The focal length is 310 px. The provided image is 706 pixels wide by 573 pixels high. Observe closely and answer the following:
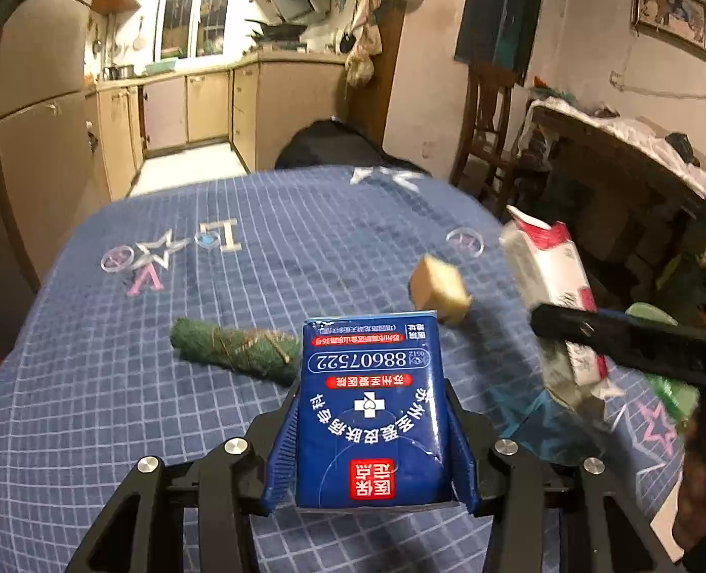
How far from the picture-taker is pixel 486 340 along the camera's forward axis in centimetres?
21.6

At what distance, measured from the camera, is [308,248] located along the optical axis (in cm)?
28.4

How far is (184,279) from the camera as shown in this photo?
23.2 centimetres

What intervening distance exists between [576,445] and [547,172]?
181.7 centimetres

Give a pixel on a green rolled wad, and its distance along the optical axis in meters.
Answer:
(231, 349), 0.172 meters

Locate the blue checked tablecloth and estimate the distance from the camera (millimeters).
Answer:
(120, 367), 159 millimeters

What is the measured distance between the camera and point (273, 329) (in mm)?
203

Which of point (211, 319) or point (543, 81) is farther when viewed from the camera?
point (543, 81)

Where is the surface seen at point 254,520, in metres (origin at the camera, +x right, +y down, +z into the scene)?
(-0.048, 0.106, 0.108)

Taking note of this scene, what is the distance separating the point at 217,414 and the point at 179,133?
10.285 feet

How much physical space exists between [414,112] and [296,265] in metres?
1.50

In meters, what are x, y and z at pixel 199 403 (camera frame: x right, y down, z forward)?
(-0.088, 0.065, 0.152)

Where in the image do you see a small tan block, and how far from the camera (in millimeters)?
(441,289), 213 millimeters

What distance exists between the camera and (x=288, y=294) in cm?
23.1

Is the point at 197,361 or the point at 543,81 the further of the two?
the point at 543,81

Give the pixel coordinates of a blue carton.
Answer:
(371,412)

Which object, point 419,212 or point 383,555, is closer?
point 383,555

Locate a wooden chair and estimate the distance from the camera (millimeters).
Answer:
(484, 129), 1590 millimeters

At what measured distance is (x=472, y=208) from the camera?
0.40 meters

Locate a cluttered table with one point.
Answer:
[626,165]

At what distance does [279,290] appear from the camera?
0.23m

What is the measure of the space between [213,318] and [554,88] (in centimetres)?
245.4

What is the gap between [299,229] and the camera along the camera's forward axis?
1.011 ft
